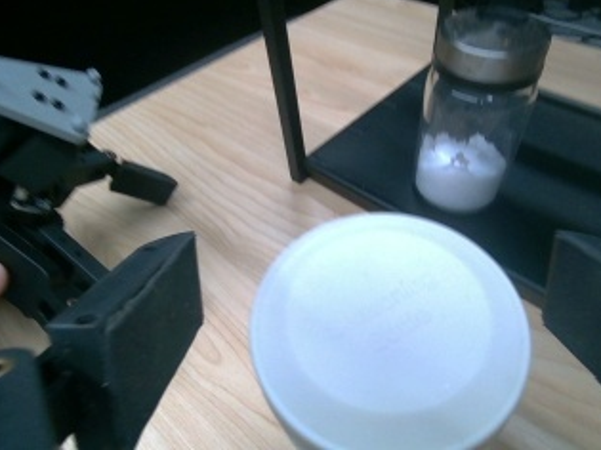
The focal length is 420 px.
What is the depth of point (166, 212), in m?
0.30
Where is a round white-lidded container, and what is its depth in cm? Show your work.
Pixel: (390, 323)
Endpoints: (250, 331), (529, 331)
Size in the image = 529 - 250 = 279 px
Real size ≈ 5.4 cm
Distance from the camera = focal length * real size / size in the image = 420 * 5.4 / 279 = 8.1 cm
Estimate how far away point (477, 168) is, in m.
0.24
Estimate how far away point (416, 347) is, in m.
0.08
